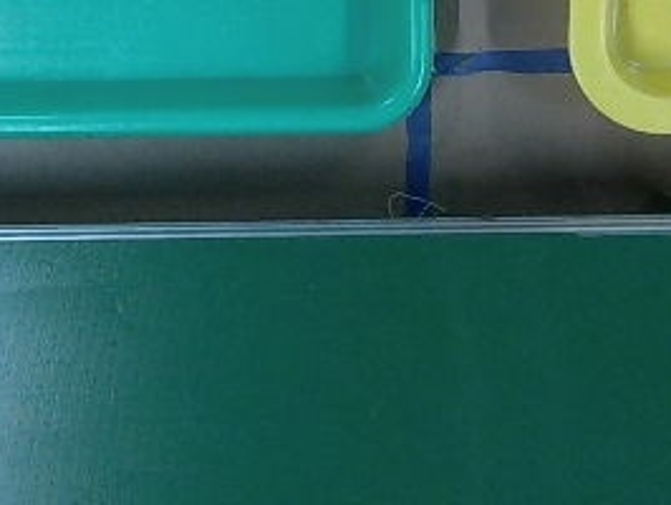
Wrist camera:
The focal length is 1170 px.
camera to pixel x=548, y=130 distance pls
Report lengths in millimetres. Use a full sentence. Pixel x=548, y=130 is at a depth of 481 mm.
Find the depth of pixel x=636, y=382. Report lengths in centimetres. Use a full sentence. The camera is separated from pixel x=636, y=382 by 43.1 cm.
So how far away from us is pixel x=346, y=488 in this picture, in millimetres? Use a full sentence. The depth of pixel x=346, y=488 is 439 mm.
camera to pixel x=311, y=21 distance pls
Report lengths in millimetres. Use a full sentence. From the viewpoint of this photo, pixel x=311, y=21 is 467 mm away.
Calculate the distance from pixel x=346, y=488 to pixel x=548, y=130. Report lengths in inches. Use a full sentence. Pixel x=346, y=488 and pixel x=548, y=130 are 6.5 in apart.
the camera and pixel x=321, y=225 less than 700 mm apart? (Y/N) Y.
